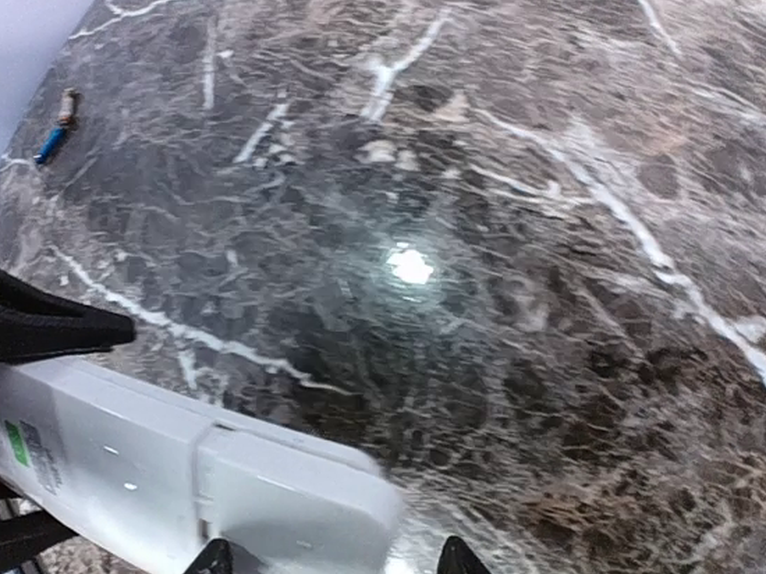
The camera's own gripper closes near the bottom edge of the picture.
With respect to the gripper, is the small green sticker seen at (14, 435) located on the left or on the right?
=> left
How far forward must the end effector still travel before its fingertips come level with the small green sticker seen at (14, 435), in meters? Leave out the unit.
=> 0.026
